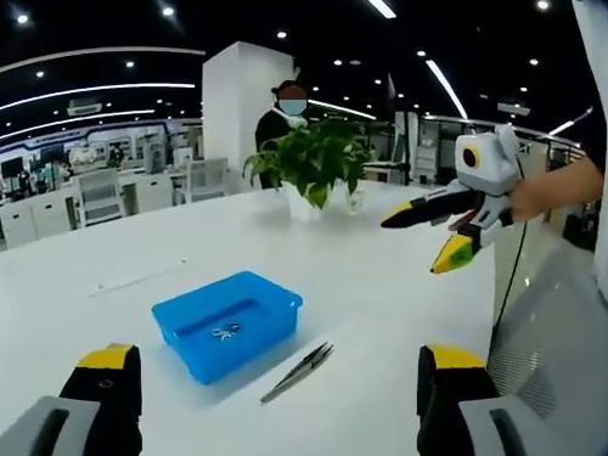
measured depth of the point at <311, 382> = 9.7 in
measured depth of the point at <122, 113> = 170.8 in
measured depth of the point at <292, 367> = 10.5 in
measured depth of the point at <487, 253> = 23.4 in
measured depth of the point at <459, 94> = 161.9 in
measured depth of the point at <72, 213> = 70.1 in
